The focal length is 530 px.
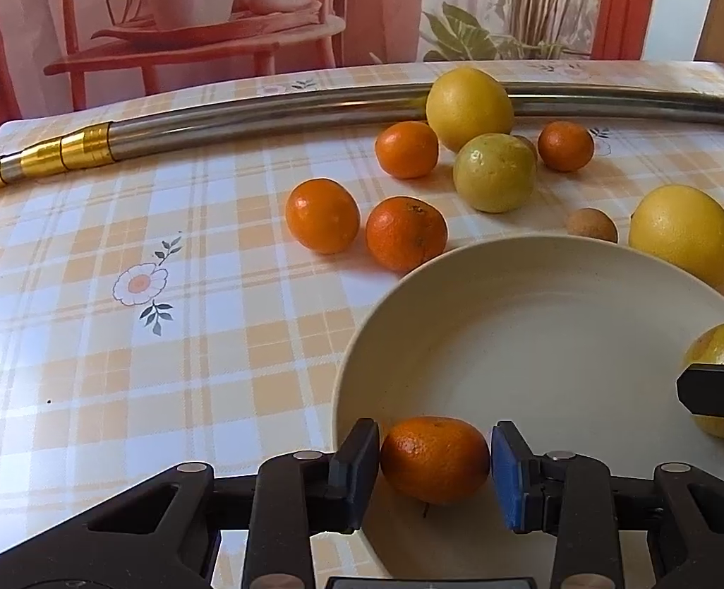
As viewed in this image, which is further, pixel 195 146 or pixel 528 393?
pixel 195 146

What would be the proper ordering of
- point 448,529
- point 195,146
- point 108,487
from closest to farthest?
1. point 448,529
2. point 108,487
3. point 195,146

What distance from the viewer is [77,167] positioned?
0.346 m

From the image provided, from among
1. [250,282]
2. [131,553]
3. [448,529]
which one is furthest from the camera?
[250,282]

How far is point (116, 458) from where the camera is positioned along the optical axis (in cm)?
19.2

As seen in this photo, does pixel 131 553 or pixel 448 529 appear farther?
pixel 448 529

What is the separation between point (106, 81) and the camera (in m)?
0.705

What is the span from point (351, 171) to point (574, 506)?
0.279 meters

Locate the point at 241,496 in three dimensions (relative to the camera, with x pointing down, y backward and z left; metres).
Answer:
(0.038, -0.094, 0.024)

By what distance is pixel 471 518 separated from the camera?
6.56 inches

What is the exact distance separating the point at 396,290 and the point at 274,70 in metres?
0.641

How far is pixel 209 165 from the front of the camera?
34.2 centimetres

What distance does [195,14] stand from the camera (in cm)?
65.8

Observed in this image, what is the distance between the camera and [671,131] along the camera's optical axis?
38.6 cm

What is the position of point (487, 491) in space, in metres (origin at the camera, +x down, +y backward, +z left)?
(0.069, -0.173, -0.043)

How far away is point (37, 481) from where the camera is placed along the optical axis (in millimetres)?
183

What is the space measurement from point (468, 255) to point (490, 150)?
79mm

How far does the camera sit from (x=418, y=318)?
216 mm

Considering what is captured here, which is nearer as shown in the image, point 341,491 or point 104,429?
point 341,491

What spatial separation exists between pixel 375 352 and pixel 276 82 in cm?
34.0

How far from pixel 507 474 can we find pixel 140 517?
79 mm

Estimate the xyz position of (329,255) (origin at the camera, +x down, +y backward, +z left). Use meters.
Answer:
(-0.020, -0.274, 0.017)

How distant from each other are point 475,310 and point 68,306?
21.0 centimetres
